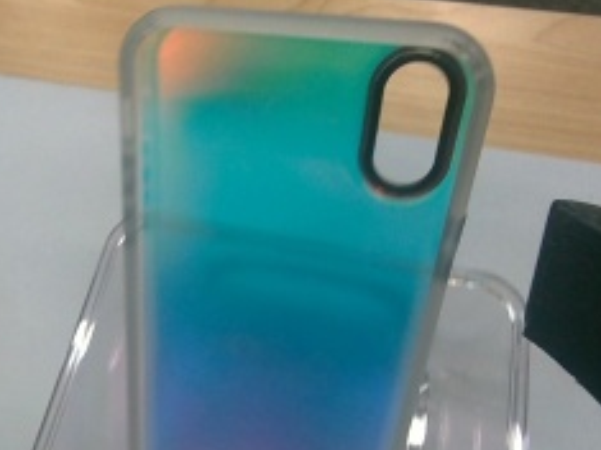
distance camera the point at [453, 443]
That's 0.183 m.
camera-to-point at [581, 24] minus camera-to-point at [75, 448]?
By about 0.135 m.
What is the distance between the camera and the point at [561, 377]?
0.197 m from the camera.
What's the camera depth reading for the point at [3, 272]?
Somewhere near 0.204 m.
At what distance from the camera does the point at [476, 395] appear?
Maybe 0.190 m.
